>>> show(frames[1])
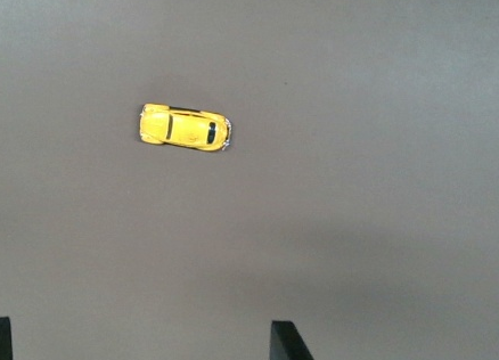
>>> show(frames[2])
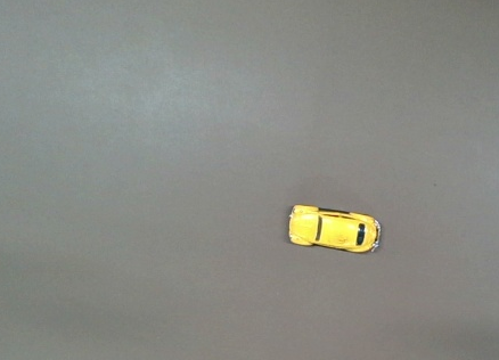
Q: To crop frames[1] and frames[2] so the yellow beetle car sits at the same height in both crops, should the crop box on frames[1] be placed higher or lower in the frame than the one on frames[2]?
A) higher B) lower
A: A)
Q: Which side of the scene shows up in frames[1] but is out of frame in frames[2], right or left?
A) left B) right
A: B)
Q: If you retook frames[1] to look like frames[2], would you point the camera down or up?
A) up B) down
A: A)
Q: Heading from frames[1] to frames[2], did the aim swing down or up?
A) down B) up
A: B)
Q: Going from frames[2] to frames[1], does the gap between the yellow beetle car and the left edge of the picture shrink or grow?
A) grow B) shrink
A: B)
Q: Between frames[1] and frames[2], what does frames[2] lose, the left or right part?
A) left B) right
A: B)
